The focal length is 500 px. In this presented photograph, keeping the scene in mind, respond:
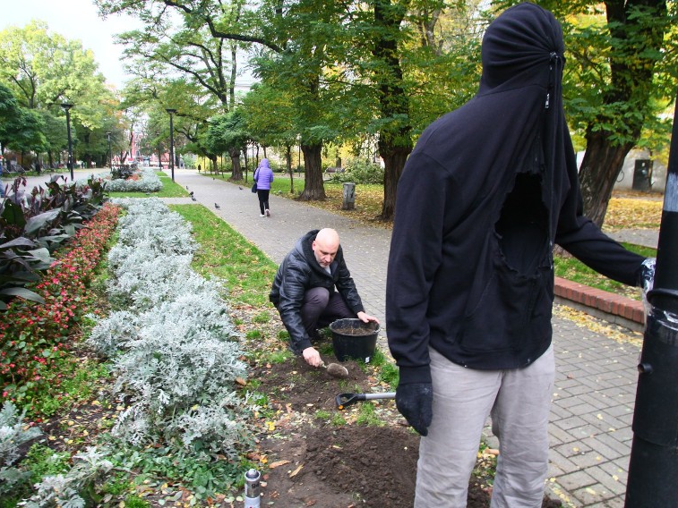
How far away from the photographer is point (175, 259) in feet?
20.8

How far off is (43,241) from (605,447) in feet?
16.5

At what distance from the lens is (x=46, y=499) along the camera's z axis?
223cm

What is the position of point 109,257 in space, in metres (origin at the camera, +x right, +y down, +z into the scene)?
(-3.05, 0.04, 6.65)

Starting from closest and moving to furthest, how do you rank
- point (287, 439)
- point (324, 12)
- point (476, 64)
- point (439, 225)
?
point (439, 225) < point (287, 439) < point (476, 64) < point (324, 12)

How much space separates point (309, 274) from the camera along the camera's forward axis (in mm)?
4049

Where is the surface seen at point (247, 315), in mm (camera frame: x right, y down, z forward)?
(-1010, 678, 5545)

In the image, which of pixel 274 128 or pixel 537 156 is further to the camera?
pixel 274 128

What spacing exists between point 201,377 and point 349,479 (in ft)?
3.87

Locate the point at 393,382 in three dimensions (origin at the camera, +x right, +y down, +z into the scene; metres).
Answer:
(0.42, 0.99, 3.88)

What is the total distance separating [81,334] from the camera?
452cm

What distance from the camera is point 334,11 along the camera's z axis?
36.8 feet

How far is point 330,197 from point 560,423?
1776 centimetres

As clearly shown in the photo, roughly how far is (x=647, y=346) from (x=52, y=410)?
3.27 meters

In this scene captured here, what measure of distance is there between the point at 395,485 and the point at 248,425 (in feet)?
3.50

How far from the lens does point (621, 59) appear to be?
6414mm

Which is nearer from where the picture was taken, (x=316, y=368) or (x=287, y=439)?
(x=287, y=439)

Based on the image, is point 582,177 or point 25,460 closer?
point 25,460

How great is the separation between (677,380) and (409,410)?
76cm

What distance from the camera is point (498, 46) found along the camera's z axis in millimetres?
1607

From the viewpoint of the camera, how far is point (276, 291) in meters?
4.33

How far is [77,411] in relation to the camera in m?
3.25

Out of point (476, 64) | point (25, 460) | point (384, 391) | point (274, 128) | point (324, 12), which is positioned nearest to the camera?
point (25, 460)
